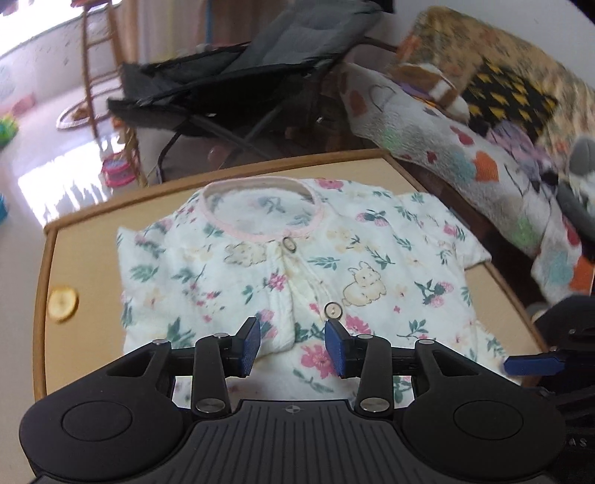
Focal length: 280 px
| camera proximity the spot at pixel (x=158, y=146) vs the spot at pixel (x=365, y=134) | the spot at pixel (x=365, y=134) |
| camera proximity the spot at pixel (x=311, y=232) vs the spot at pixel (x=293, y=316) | the spot at pixel (x=293, y=316) |
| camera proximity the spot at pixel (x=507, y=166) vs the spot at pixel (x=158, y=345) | the spot at pixel (x=158, y=345) |
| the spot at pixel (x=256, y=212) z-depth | 286 mm |
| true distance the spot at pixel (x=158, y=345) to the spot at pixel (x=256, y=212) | 213 mm |
